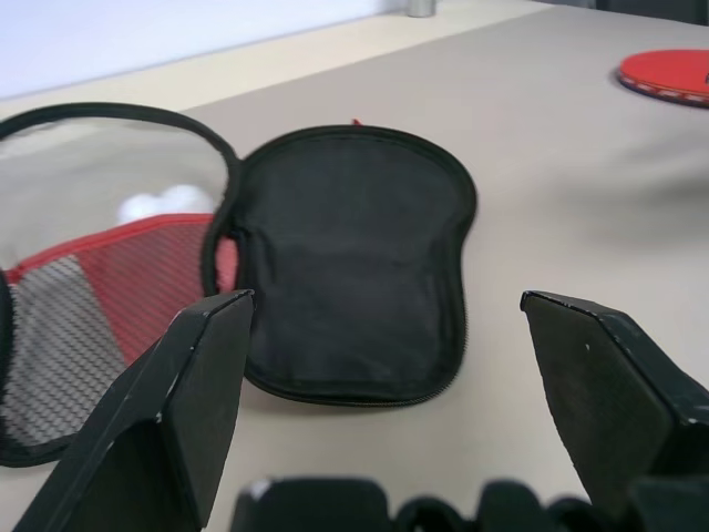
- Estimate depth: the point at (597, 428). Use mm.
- ~73 millimeters
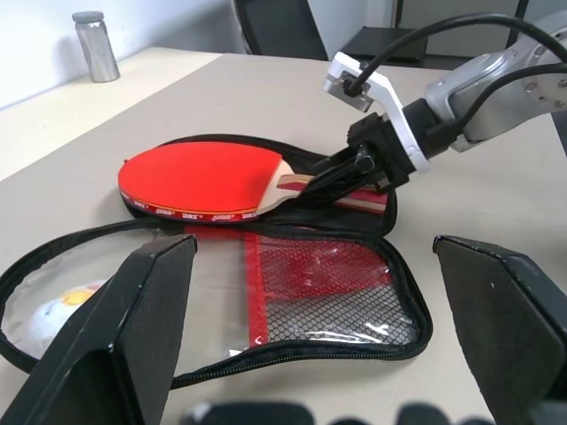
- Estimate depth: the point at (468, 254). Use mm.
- ~86 millimeters
